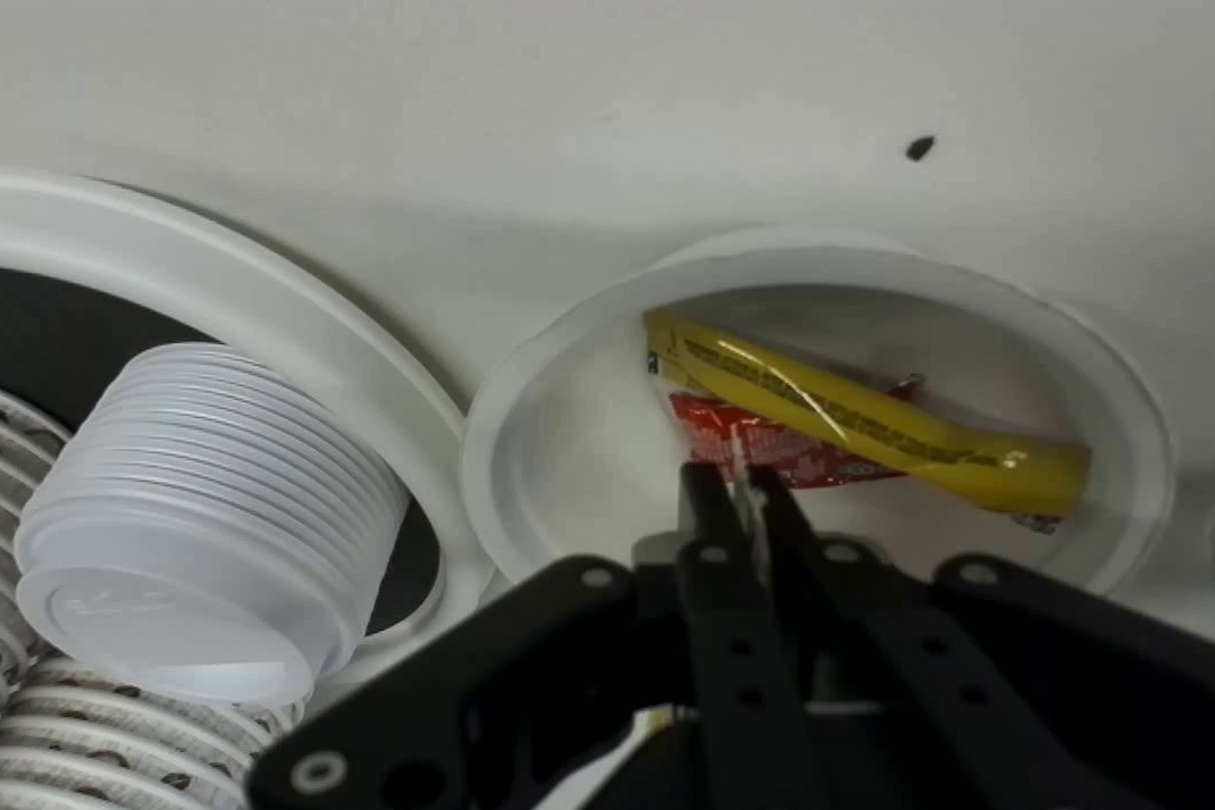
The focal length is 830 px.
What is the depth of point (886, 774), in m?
0.09
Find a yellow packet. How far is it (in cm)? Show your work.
Position in the image: (1016, 473)
Opposite edges: (648, 350), (1080, 492)
Size in pixels = sqrt((1080 - 648)^2 + (492 - 350)^2) = 455 px
True size ≈ 10.8 cm
Distance = focal length * true size / size in pixels = 830 * 10.8 / 455 = 19.7 cm
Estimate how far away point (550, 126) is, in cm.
19.1
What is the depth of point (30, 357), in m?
0.24
